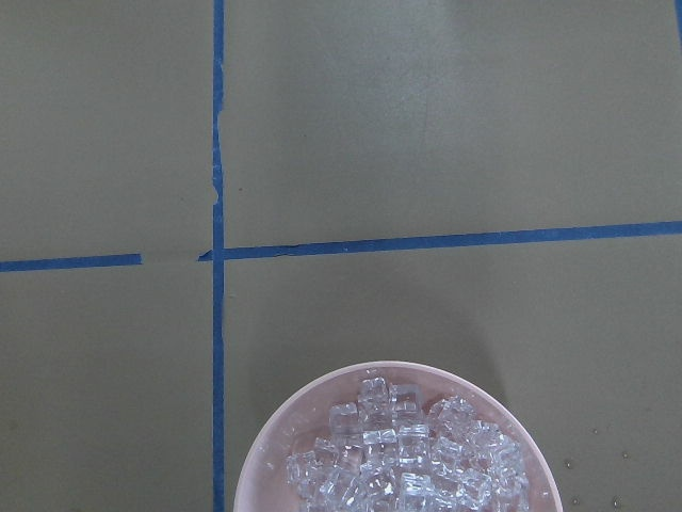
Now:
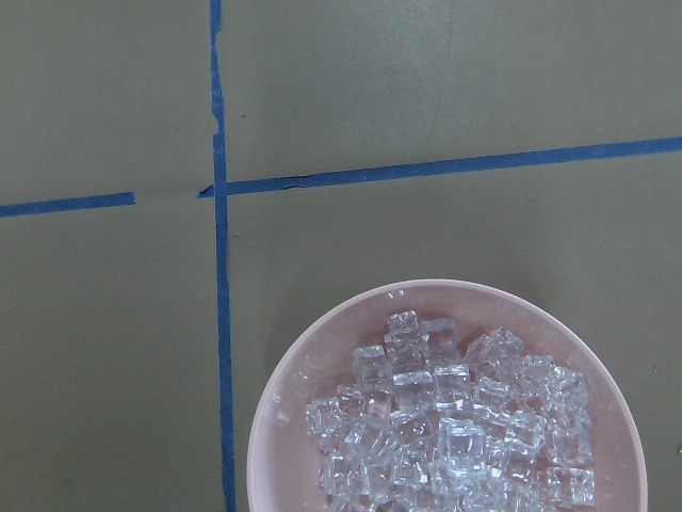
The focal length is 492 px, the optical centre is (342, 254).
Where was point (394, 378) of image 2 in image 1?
[364, 436]
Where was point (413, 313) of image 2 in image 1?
[383, 379]
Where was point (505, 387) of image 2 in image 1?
[459, 447]
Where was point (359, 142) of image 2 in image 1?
[342, 217]
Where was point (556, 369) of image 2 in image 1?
[501, 436]
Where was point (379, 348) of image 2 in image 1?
[353, 406]
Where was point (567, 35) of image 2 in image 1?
[528, 129]
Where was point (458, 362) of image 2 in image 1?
[421, 421]
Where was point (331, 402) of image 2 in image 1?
[309, 455]
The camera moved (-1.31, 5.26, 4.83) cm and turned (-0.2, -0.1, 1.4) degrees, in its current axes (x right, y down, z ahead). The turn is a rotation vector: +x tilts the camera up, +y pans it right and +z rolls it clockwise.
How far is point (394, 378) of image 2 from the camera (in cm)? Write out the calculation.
Match in image 1: (364, 436)
Lens distortion: small
Corrected for the turn = (364, 436) rotated by (0.2, 0.1, -1.4) degrees = (369, 433)
Shift in y = 433 - 378 = 55 px
Pixels from centre = 433 - 254 = 179 px
Depth = (focal length * move down - pixels from centre * move ahead) / shift = (492 * 5.26 - 179 * 4.83) / 55 = (2587.92 - 864.57) / 55 = 1723.35 / 55 = 31.3 cm
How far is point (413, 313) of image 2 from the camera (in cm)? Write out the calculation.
Match in image 1: (383, 379)
Lens distortion: small
Corrected for the turn = (383, 379) rotated by (0.2, 0.1, -1.4) degrees = (387, 376)
Shift in y = 376 - 313 = 63 px
Pixels from centre = 376 - 254 = 122 px
Depth = (focal length * move down - pixels from centre * move ahead) / shift = (492 * 5.26 - 122 * 4.83) / 63 = (2587.92 - 589.26) / 63 = 1998.66 / 63 = 31.7 cm
